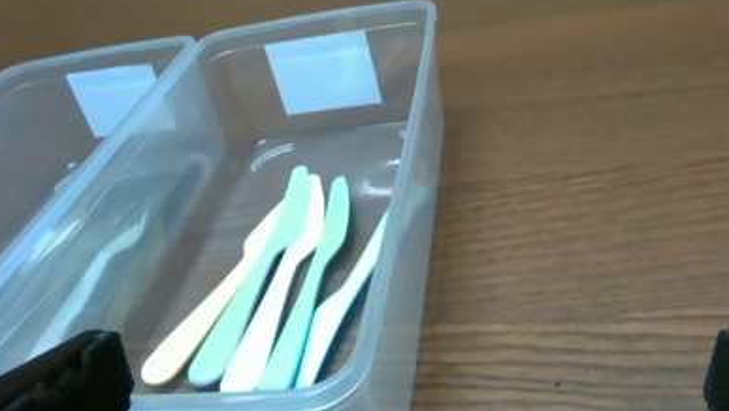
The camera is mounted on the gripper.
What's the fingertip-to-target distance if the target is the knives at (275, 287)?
28.6 cm
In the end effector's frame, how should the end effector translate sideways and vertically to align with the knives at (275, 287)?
left 8.2 cm; down 16.4 cm
